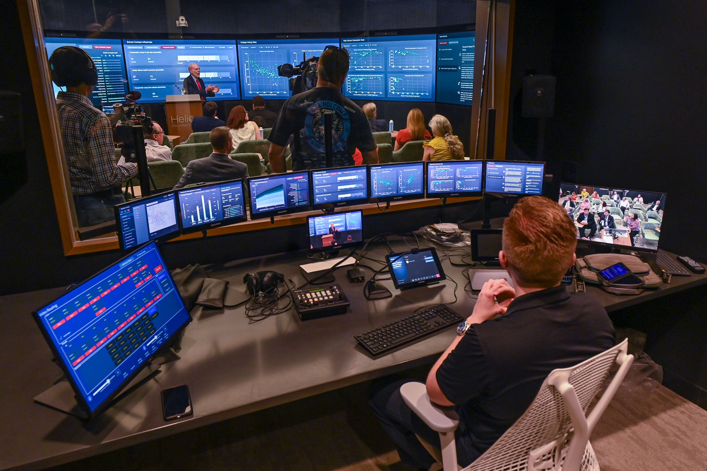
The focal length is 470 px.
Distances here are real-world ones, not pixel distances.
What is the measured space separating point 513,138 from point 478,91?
0.47 meters

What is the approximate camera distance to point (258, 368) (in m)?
1.83

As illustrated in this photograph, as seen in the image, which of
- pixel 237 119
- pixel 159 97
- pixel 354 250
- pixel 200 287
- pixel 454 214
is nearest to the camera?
pixel 200 287

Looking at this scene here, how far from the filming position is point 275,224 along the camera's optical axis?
2.95m

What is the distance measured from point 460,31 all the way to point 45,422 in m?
5.85

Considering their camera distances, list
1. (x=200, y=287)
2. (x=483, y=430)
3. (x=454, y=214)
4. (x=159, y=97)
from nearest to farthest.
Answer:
(x=483, y=430), (x=200, y=287), (x=454, y=214), (x=159, y=97)

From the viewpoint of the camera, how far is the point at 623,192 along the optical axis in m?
2.70

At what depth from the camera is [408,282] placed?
2.48 m

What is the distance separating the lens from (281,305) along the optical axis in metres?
2.34

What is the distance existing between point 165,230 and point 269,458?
125 centimetres

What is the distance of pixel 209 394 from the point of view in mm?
1674

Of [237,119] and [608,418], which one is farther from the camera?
[237,119]

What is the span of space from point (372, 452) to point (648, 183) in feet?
7.67

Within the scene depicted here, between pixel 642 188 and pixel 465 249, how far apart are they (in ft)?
3.87

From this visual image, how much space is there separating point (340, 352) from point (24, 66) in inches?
81.1

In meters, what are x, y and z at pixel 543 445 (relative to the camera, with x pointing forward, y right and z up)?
(1.46, 0.58, -0.64)

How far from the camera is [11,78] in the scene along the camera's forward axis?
2.30 meters

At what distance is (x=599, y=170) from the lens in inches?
130

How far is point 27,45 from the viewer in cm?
228

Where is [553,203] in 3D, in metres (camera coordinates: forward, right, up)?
(1.53, 0.65, 0.10)

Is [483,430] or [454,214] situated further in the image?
[454,214]

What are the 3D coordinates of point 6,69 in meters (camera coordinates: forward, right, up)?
(2.28, -1.68, 0.80)

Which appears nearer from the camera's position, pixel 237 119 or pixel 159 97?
pixel 237 119
